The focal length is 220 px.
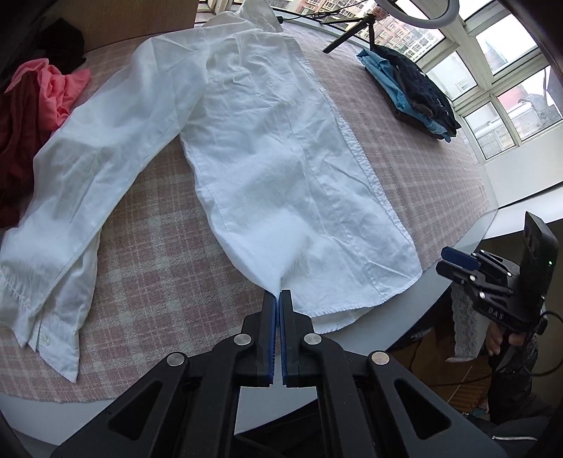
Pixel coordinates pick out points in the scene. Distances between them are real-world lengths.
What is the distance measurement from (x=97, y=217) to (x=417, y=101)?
0.582 metres

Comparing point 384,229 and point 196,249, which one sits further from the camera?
point 384,229

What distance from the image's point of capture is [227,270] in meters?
0.192

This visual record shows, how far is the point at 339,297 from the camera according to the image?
0.208m

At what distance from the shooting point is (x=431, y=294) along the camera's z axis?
0.305 m

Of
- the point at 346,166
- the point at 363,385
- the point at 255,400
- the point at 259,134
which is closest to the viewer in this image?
the point at 363,385

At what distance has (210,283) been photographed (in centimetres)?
18.3

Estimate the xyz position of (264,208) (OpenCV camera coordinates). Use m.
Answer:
(-0.013, -0.028, 0.202)

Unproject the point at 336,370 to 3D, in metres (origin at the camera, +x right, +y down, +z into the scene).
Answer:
(0.019, 0.044, 0.060)

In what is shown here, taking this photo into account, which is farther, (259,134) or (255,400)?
(259,134)

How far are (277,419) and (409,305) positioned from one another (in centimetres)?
24.5

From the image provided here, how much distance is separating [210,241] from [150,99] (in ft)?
0.566

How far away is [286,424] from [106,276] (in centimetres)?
24.4

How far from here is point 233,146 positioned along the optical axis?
0.206m

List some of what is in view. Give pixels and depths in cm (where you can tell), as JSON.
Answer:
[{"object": "windows", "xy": [507, 81]}, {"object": "white shirt", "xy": [282, 169], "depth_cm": 21.4}]

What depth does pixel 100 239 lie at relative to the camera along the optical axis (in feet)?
0.494

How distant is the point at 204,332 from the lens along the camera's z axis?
17.1 cm

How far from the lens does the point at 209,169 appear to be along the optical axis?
0.632 feet
